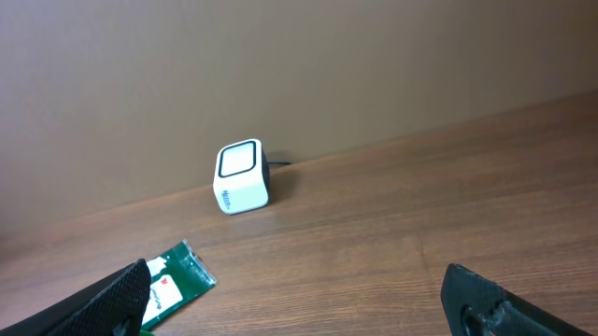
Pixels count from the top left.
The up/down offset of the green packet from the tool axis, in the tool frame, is 231 mm down.
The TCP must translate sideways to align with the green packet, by 151 mm left.
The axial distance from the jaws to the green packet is 229 mm.
